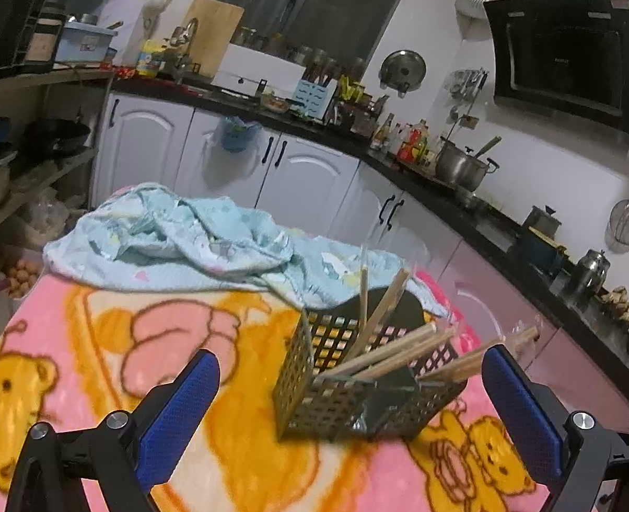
How far from the camera would you say the spot at (536, 140) is, in centimeters?
Roughly 115 centimeters from the viewpoint.
Find the distance between the spot at (219, 124) and the camera. Measure in centimeters.
128 centimeters from the camera.
When you look at this picture and think about how far things are from the camera, which would you say is nearer, the spot at (478, 489) or the spot at (420, 78)?
It looks like the spot at (478, 489) is nearer.
Next: the spot at (289, 32) or the spot at (278, 161), which is closer to the camera?
the spot at (278, 161)
Along the viewing direction, how far away is the spot at (491, 261), in centimeters?
Its depth is about 70 centimeters.
